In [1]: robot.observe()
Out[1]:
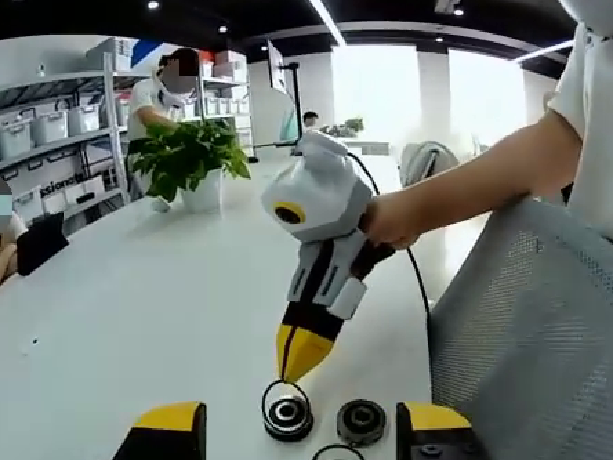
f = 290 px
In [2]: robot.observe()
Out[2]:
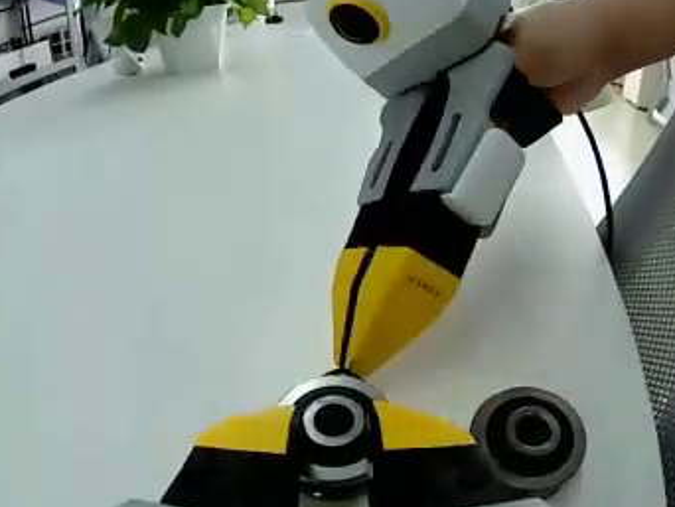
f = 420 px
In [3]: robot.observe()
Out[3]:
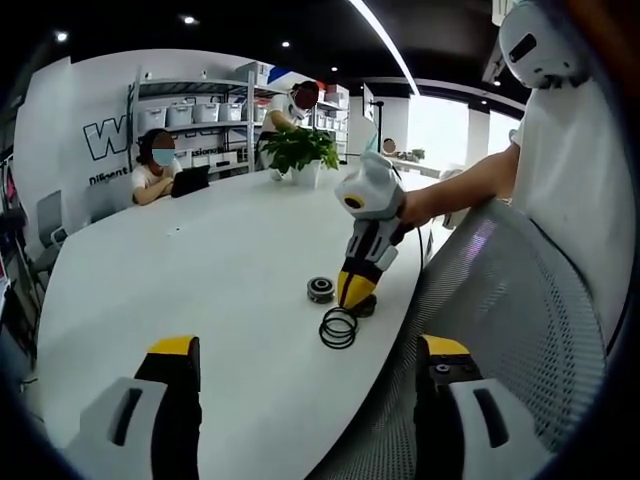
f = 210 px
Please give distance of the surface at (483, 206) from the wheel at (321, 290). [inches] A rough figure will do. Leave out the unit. 12
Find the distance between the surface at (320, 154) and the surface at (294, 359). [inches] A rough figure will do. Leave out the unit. 35
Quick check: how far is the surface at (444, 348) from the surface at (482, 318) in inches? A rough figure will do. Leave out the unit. 4
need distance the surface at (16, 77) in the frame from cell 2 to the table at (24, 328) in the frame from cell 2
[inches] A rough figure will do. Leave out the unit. 94
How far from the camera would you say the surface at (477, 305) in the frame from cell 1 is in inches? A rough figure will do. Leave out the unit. 10
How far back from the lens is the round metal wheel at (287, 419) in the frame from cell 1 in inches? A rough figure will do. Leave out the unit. 8
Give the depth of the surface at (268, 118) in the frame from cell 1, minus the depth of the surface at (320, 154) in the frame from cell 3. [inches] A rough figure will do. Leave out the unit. 179
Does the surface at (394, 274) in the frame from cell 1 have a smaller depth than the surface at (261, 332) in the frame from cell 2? no
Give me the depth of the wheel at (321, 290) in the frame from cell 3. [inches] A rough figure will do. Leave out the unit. 12
